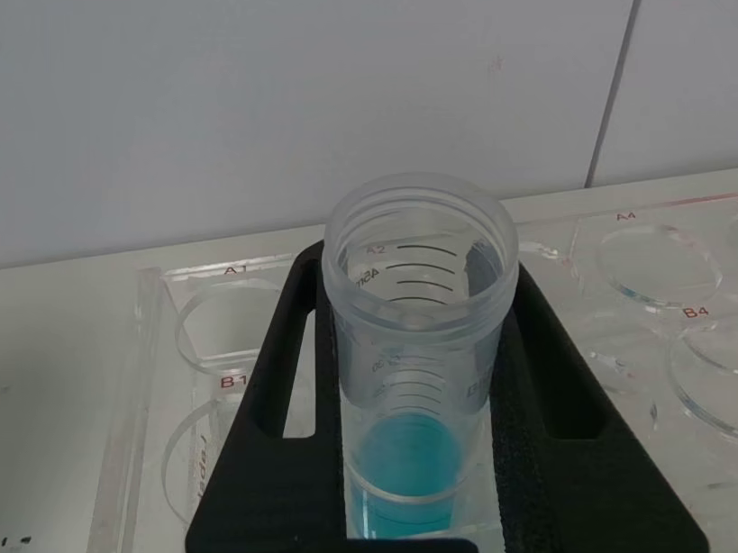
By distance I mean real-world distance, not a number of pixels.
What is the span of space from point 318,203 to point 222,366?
9.0cm

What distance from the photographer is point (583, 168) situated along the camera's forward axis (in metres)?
0.288

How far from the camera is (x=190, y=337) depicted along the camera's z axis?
9.42 inches

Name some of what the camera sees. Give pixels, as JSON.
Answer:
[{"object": "blue-pigment tube", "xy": [414, 354]}]

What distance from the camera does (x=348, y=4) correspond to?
211 millimetres

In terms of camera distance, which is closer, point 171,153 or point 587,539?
point 587,539

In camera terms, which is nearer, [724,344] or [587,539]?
[587,539]

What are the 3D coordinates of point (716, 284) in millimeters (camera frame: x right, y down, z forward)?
(143, 3, 240)

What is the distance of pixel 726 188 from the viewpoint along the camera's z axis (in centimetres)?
30.1

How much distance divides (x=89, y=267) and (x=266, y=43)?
5.35 inches

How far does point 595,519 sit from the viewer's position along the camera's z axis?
65 mm

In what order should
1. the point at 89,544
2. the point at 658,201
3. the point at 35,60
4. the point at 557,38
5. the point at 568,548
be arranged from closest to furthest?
the point at 568,548
the point at 89,544
the point at 35,60
the point at 557,38
the point at 658,201

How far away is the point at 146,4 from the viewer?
198mm

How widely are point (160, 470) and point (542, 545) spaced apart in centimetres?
16.3

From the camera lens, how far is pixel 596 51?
0.796 ft

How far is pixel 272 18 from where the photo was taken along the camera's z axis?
0.209m

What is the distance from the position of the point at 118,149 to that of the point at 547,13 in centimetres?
18.0

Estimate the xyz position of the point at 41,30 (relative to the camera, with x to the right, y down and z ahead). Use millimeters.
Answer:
(-114, -86, 198)
